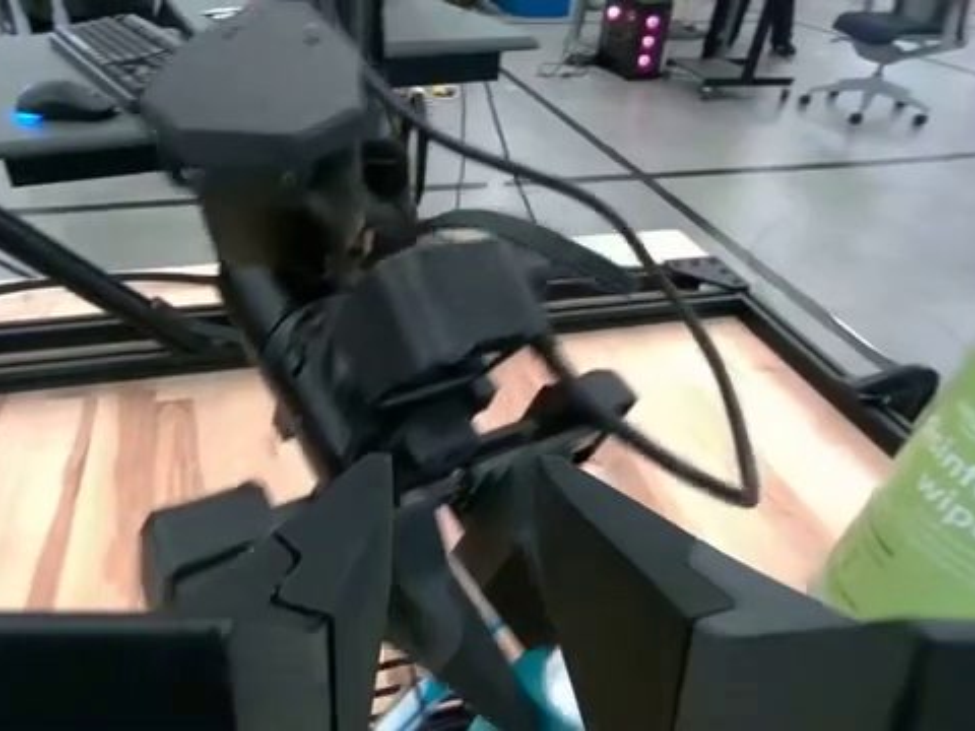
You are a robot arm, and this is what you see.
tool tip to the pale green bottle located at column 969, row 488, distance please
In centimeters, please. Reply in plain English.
The pale green bottle located at column 969, row 488 lies roughly 30 centimeters from the fingertips.

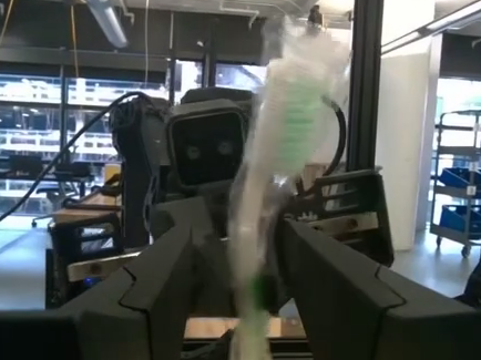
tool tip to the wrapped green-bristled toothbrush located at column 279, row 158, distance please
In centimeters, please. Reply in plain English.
The wrapped green-bristled toothbrush located at column 279, row 158 lies roughly 3 centimeters from the fingertips.

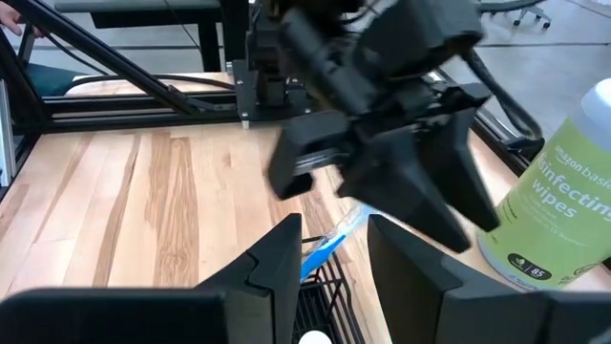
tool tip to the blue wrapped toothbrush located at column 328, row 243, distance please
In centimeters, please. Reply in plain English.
The blue wrapped toothbrush located at column 328, row 243 lies roughly 15 centimeters from the fingertips.

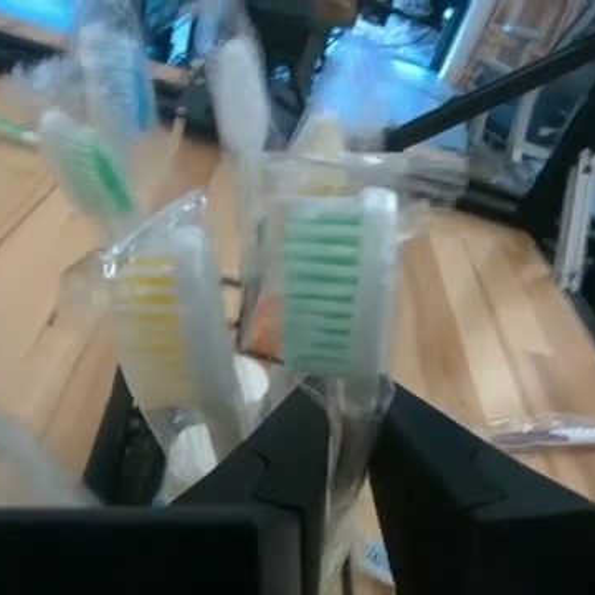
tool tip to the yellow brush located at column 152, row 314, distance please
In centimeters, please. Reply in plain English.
The yellow brush located at column 152, row 314 lies roughly 5 centimeters from the fingertips.

